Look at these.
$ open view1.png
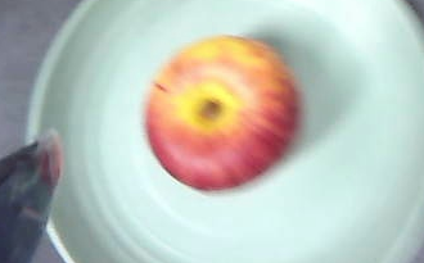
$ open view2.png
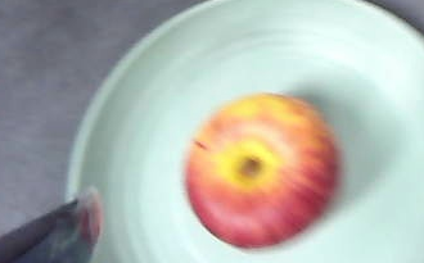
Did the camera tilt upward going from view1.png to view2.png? Yes
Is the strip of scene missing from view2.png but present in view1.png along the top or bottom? Bottom
